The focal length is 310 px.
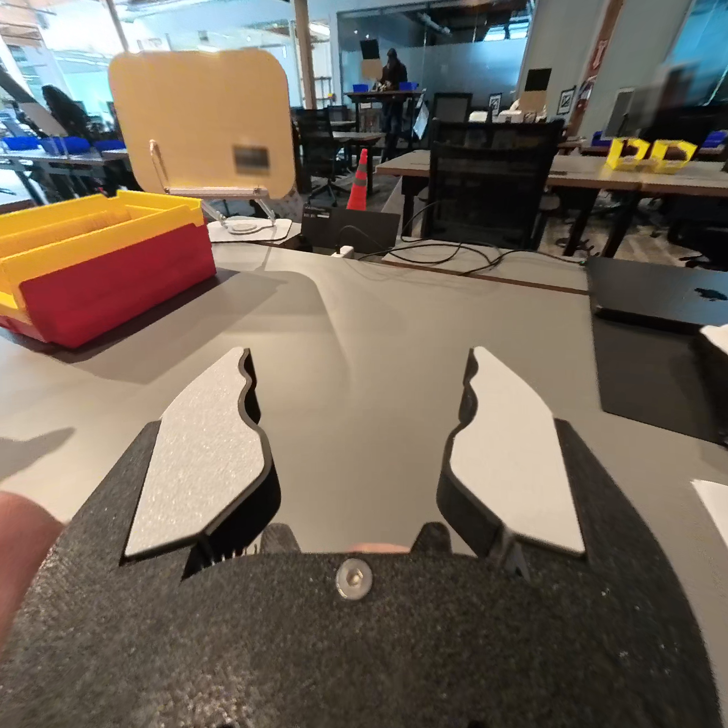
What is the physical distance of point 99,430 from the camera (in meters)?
0.312

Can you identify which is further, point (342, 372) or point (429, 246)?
point (429, 246)

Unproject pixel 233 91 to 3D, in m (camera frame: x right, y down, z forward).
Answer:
(-0.245, -0.511, 0.573)

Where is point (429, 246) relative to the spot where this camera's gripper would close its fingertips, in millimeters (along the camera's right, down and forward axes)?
(151, -258, 549)

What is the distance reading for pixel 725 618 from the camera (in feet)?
0.620

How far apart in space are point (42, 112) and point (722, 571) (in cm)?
417.4

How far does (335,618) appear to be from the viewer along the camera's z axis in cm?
4.5

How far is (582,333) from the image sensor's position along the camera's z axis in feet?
1.392

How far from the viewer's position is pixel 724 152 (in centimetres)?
164.3

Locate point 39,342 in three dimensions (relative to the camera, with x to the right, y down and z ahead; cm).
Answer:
(-45.8, -3.1, 43.1)

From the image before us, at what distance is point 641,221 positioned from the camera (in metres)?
3.209

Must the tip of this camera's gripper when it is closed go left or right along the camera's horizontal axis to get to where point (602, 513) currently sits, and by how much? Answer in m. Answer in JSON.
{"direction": "right", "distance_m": 0.051}

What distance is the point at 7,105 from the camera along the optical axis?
3657 mm

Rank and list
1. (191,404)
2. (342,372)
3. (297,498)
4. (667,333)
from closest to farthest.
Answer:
(191,404) → (297,498) → (342,372) → (667,333)

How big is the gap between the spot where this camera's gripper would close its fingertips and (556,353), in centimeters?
35.0

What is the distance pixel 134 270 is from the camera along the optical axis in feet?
1.472

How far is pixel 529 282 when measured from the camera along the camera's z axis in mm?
547

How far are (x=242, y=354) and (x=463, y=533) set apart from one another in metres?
0.093

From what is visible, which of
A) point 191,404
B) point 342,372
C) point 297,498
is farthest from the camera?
point 342,372

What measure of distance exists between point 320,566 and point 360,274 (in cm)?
57.2

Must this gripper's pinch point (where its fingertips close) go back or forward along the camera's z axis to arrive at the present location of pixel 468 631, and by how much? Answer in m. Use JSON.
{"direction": "back", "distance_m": 0.100}

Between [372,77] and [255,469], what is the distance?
19.297ft

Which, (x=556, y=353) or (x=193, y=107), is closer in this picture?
(x=556, y=353)

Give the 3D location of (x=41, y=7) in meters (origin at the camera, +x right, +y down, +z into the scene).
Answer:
(-4.904, -5.417, 4.645)

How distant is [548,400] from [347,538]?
252mm

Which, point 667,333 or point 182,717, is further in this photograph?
point 667,333

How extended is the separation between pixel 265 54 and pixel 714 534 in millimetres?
868
